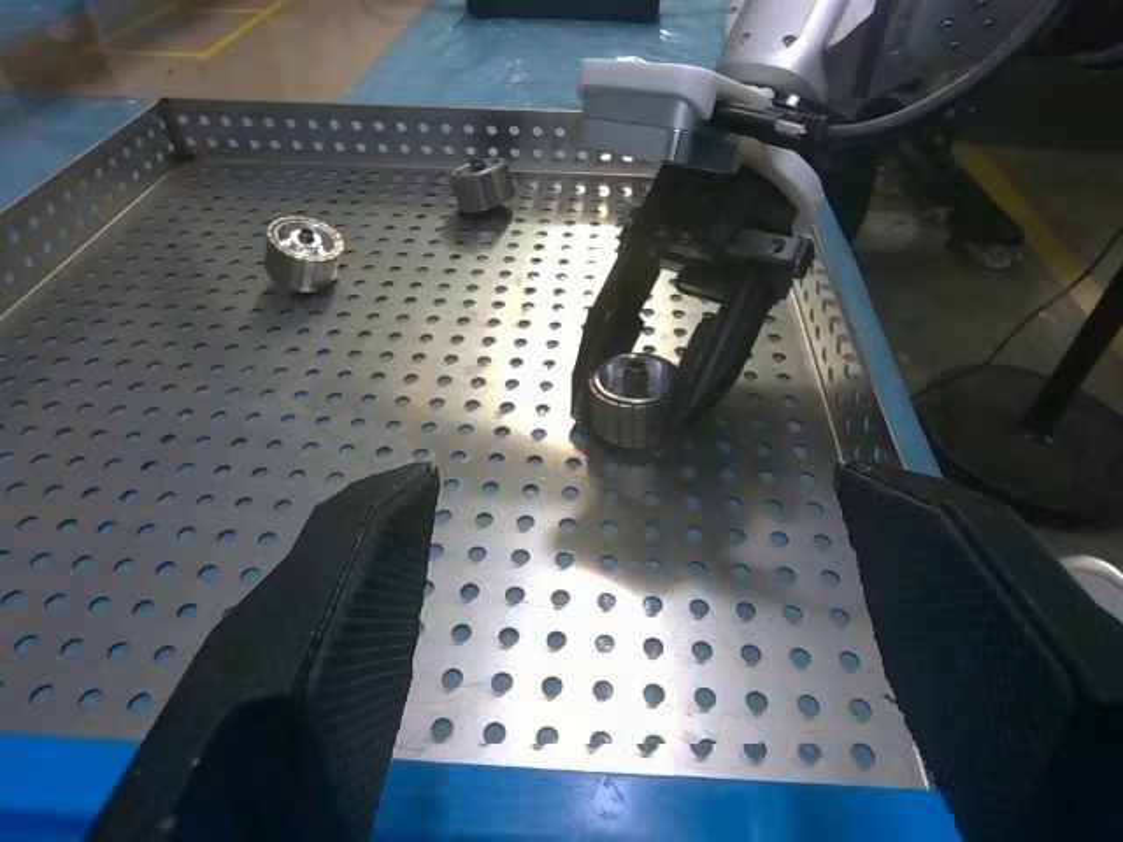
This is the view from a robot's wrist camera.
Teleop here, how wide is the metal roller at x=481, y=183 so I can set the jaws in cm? 3.3
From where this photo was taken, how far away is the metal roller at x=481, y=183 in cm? 38.6
